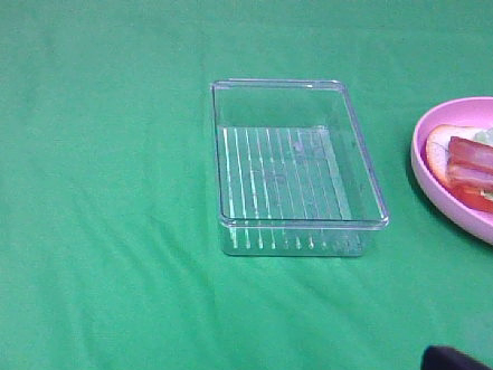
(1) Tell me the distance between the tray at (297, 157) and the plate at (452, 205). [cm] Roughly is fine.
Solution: 15 centimetres
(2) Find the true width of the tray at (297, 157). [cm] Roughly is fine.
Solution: 14 centimetres
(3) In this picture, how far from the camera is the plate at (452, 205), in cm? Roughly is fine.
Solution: 48 centimetres
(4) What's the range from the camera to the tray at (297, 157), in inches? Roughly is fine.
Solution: 22 inches
